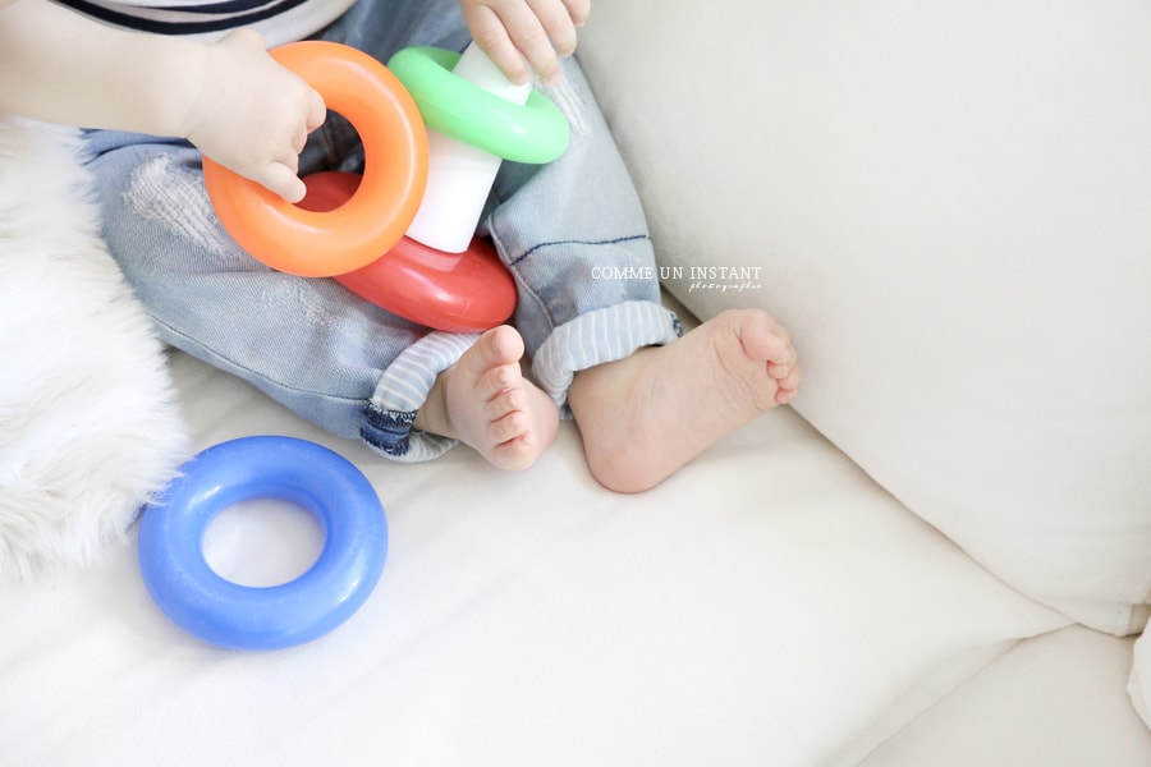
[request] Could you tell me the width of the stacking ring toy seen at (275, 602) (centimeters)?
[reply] 11.9 cm.
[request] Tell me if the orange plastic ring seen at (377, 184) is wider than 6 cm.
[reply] Yep.
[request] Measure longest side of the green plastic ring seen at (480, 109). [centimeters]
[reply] 10.0 cm.
